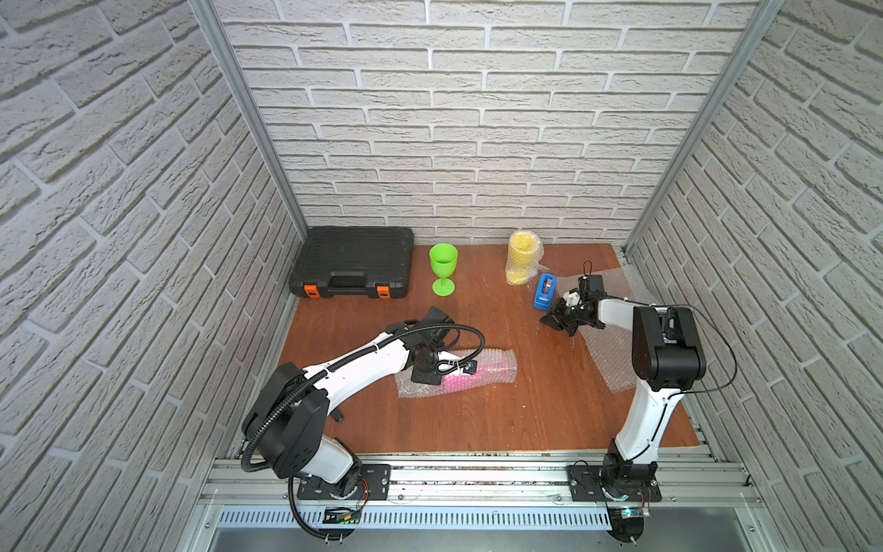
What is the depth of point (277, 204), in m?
1.041
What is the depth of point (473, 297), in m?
1.089
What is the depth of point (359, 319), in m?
1.030
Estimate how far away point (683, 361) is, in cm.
54.5
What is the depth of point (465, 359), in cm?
74.3
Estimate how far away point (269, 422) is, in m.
0.401
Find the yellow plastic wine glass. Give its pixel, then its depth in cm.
(523, 245), 105.3 cm
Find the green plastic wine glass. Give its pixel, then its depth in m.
(443, 257), 1.033 m
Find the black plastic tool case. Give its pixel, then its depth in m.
(334, 260), 1.099 m
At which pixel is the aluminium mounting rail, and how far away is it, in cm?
(440, 490), 75.0 cm
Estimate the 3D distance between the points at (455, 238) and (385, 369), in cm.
75.4
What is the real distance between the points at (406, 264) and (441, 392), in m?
0.429
